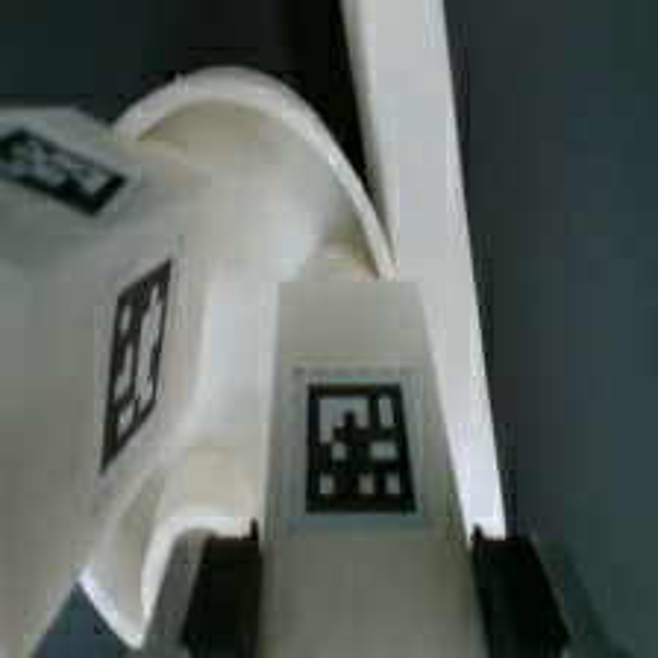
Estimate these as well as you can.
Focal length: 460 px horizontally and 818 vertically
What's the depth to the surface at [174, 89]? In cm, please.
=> 12.3
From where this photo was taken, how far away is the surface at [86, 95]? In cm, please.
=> 13.9
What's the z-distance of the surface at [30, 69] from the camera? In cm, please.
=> 13.6
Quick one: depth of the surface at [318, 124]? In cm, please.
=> 13.1
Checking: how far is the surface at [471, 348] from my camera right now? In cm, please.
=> 13.4
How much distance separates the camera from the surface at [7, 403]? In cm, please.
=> 6.2
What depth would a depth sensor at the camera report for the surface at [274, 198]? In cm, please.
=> 14.1
